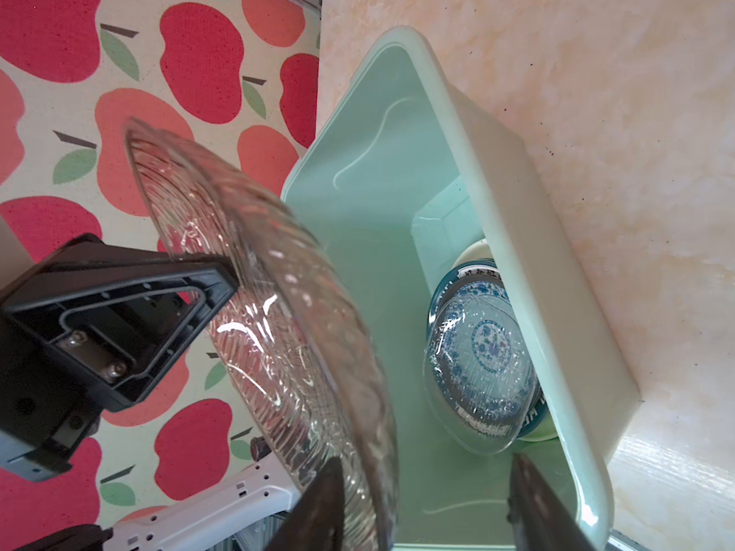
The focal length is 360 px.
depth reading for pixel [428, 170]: 41.9cm.
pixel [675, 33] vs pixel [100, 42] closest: Pixel [675, 33].
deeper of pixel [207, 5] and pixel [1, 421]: Pixel [207, 5].
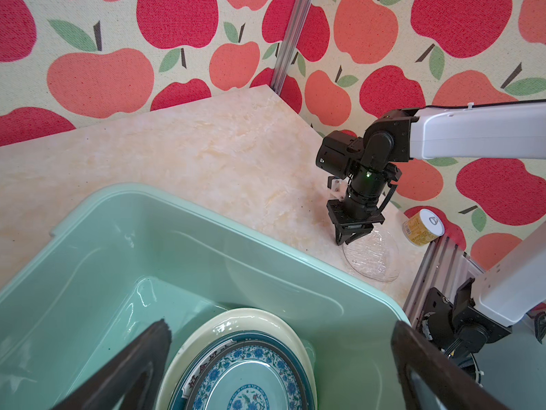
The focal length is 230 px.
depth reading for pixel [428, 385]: 7.3cm.
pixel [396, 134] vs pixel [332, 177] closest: Pixel [396, 134].
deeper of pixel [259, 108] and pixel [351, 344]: Pixel [259, 108].
